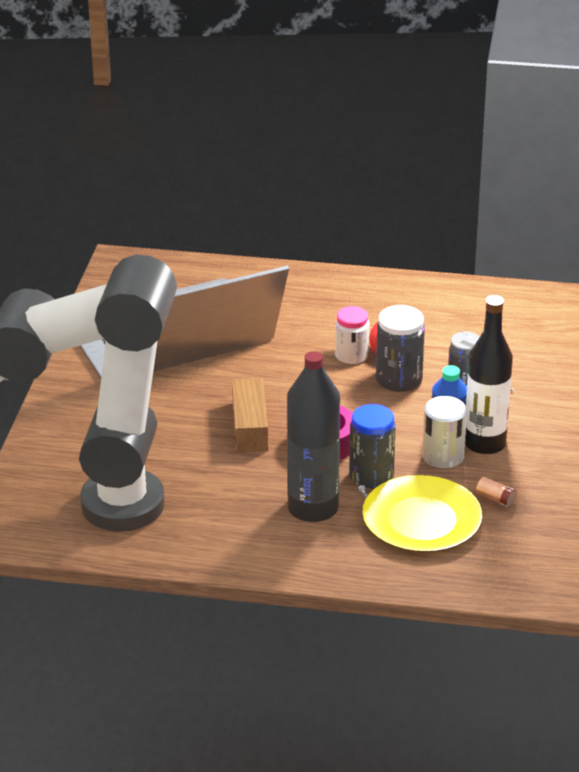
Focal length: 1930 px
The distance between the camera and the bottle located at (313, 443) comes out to 10.5 feet.
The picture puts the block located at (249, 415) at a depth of 11.3 feet.
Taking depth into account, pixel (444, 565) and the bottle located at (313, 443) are 1.0 feet apart.
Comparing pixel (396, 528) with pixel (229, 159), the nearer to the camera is pixel (396, 528).
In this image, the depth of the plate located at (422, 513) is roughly 10.8 feet.
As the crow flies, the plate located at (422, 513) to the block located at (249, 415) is 1.2 feet.
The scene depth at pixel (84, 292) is 10.2 feet.
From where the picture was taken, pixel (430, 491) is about 10.9 feet away.
